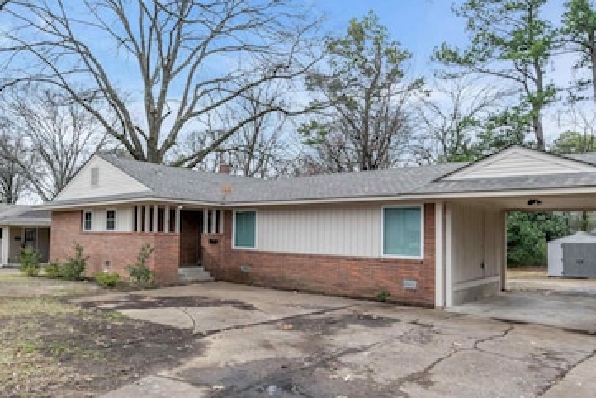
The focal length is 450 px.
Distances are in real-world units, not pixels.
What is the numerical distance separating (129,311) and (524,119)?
69.0 feet

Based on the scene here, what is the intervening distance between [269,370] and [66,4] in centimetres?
2021

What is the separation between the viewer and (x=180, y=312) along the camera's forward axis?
8.68 meters

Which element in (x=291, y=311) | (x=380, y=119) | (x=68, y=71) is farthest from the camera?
(x=380, y=119)

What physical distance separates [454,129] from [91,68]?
1919cm

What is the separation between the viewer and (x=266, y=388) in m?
4.61

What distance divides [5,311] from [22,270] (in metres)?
9.50

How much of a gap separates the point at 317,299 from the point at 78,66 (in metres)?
18.2

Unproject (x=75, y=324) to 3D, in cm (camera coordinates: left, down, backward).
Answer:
(374, 210, -723)

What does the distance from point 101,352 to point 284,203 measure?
7.53m

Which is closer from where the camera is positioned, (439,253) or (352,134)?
(439,253)

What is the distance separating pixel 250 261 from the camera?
14.0m

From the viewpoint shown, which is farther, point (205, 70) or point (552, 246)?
point (205, 70)

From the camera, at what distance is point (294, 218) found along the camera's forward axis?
13047 mm

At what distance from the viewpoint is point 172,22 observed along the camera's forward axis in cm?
2358

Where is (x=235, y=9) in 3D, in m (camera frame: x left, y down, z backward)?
(2.45, -7.18, -17.34)

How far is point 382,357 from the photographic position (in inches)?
235

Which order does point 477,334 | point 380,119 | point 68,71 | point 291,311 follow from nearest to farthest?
point 477,334 < point 291,311 < point 68,71 < point 380,119

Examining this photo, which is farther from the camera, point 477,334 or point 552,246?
point 552,246

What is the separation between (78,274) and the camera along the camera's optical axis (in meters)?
14.5

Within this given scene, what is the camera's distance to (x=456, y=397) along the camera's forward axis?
4.59m

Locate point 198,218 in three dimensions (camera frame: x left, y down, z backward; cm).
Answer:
(354, 72, -1572)

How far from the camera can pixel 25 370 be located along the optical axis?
4768mm
